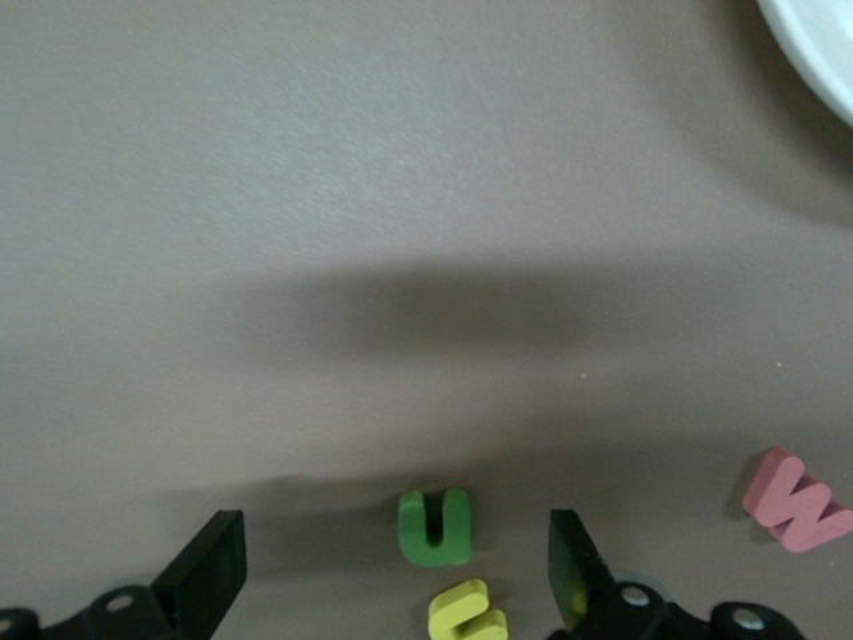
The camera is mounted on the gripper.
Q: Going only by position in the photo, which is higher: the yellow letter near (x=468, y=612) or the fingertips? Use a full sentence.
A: The fingertips are higher in the photo.
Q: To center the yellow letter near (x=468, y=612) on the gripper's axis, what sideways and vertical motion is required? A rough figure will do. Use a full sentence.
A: Before approaching the yellow letter near (x=468, y=612), the arm must first move 0.02 m right and 0.04 m down.
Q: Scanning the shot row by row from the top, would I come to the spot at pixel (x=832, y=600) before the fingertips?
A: No.
